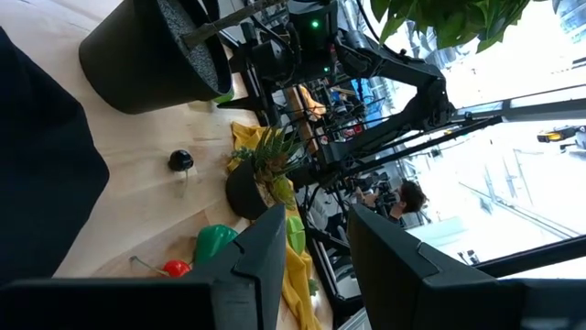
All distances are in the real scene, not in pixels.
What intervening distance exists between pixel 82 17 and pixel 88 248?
22.2 centimetres

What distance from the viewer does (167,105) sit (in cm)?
29.0

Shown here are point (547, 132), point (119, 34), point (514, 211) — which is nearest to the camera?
point (119, 34)

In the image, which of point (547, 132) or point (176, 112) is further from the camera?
point (547, 132)

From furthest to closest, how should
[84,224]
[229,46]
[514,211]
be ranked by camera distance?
[514,211] → [229,46] → [84,224]

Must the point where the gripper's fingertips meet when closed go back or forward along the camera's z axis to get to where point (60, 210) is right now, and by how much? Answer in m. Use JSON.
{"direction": "forward", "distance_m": 0.068}

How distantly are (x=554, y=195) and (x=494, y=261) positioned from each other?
3394 millimetres

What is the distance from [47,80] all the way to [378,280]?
22.8 cm

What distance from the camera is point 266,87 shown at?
51.4 centimetres

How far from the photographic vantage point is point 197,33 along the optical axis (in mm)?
279

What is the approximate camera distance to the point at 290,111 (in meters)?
1.818

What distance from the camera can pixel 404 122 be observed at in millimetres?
585

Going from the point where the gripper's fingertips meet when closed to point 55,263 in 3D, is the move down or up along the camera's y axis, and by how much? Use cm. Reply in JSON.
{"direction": "down", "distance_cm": 3.6}

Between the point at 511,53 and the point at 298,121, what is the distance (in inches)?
89.94

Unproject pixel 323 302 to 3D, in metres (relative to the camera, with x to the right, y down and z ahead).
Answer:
(0.071, 0.335, 0.733)

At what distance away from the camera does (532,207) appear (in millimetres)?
3435

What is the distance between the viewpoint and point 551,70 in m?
2.245

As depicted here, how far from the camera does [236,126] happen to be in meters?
0.566

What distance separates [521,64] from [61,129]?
129.14 inches

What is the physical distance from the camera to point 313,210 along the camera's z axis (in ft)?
2.615

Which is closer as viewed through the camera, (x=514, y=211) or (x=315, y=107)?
(x=315, y=107)

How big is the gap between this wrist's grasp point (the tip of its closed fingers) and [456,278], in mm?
56

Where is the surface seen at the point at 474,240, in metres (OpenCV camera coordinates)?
(2.197, 0.890, 3.596)

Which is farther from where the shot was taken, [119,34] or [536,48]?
[536,48]

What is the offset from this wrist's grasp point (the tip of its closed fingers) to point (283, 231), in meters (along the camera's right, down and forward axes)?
(-0.014, 0.000, -0.020)

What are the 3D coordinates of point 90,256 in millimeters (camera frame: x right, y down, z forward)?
(-145, 63, 208)

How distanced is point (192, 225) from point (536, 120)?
2.880 metres
